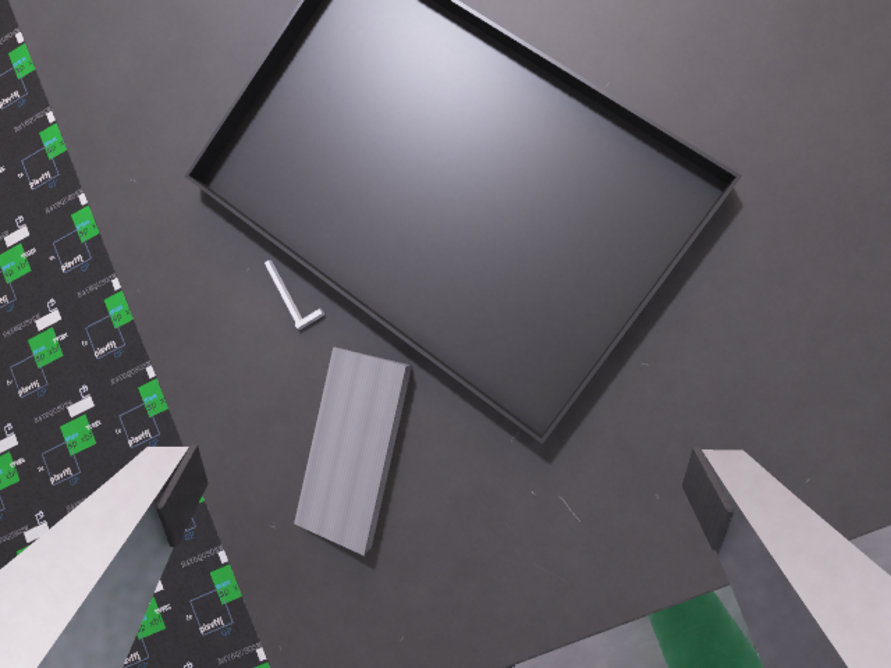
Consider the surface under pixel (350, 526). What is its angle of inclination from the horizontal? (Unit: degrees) 17 degrees
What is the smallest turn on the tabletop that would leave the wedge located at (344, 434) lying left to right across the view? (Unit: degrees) 77 degrees
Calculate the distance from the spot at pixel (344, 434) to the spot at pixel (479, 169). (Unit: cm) 17.0 cm
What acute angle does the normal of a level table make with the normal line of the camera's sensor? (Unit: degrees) 10 degrees
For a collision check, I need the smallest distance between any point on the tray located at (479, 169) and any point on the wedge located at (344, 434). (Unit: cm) 1.1 cm
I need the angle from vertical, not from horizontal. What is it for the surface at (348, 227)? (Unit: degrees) 90 degrees
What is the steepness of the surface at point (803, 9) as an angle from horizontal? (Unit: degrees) 0 degrees
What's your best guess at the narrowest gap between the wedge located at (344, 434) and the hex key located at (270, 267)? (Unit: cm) 1.9 cm
